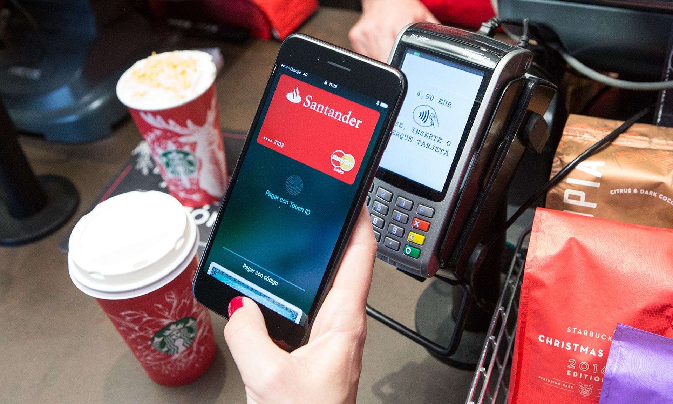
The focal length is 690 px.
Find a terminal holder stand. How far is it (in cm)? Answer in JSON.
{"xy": [486, 208], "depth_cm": 39.4}
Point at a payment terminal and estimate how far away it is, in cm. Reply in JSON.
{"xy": [451, 146], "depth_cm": 38.2}
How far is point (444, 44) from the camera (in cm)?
38.7
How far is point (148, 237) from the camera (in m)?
0.42
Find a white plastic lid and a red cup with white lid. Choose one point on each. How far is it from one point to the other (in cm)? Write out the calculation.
White plastic lid: pixel (131, 246), depth: about 41.3 cm
Red cup with white lid: pixel (146, 281), depth: about 40.5 cm
Offset across the image: about 2.3 cm
Depth offset = 41.3 - 40.5 = 0.8 cm
Distance = sqrt(offset across the image^2 + depth offset^2) = sqrt(2.3^2 + 0.8^2) = 2.4 cm
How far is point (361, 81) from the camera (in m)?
0.37
